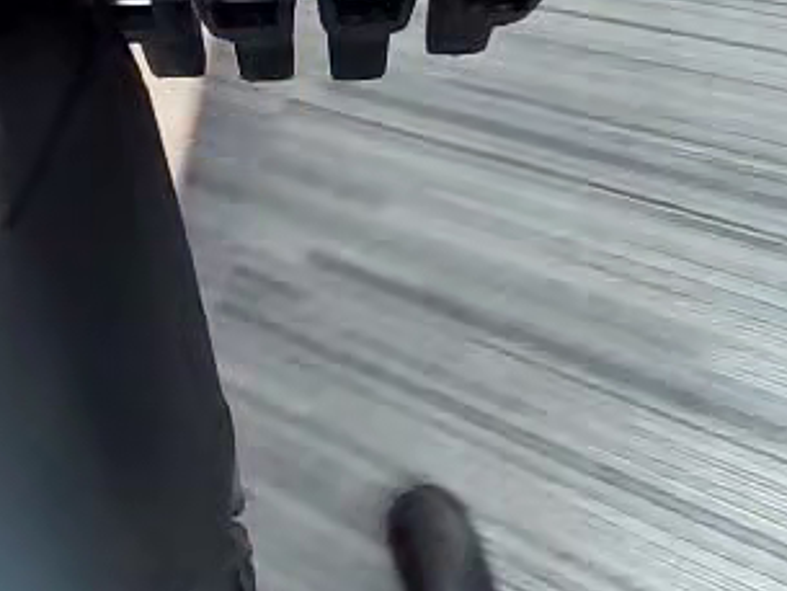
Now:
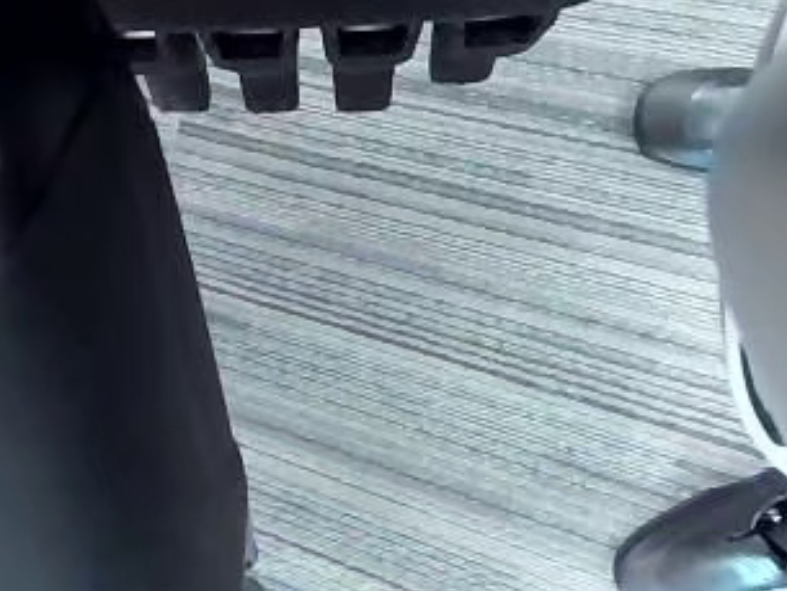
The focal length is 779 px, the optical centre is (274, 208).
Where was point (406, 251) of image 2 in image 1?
[374, 433]
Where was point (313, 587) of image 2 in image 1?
out of view
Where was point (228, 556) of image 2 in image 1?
on the gripper
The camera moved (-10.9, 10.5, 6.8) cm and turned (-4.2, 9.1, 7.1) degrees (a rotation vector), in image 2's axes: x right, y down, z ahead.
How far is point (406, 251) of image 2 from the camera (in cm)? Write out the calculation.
Same point in image 1: (374, 433)
Lens distortion: small
Without the rotation = (374, 433) rotated by (4.2, -9.1, -7.1) degrees = (272, 364)
Shift in x = 272 − 406 = -134 px
Pixels from centre = 272 − 274 = -2 px
Depth = (focal length × move right − pixels from centre × move ahead) / shift = (779 × (-10.9) − (-2) × 6.8) / (-134) = (-8491.1 − (-13.6)) / (-134) = -8477.5 / (-134) = 63.3 cm
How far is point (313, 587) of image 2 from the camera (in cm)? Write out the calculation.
Same point in image 1: out of view, so can't triangulate
Depth ≈ 65.7 cm
